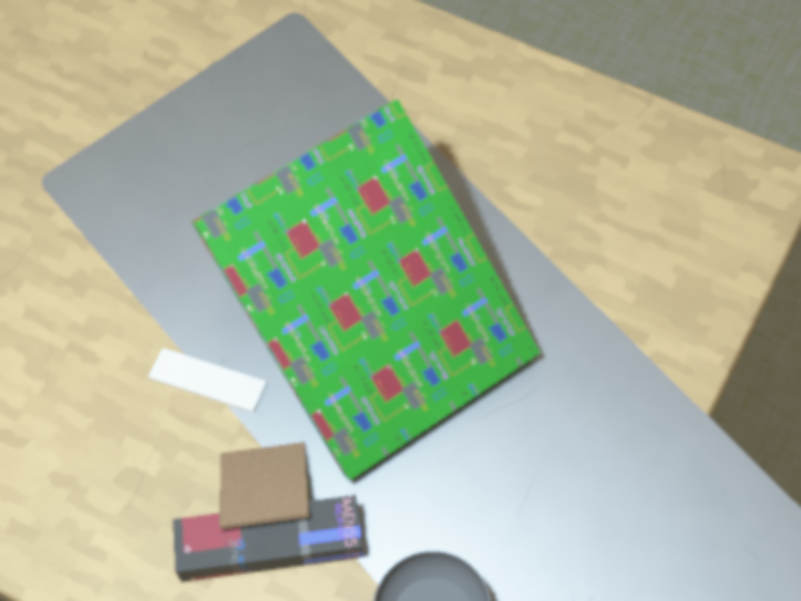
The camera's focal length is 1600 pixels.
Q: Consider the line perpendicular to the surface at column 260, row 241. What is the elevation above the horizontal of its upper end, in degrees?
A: roughly 53°
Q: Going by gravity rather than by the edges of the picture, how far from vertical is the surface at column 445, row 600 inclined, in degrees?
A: roughly 90°
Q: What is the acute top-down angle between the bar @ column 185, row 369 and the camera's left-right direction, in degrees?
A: roughly 21°
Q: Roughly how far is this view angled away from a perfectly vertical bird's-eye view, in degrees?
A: roughly 28°
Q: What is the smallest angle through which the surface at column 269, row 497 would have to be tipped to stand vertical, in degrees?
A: roughly 66°
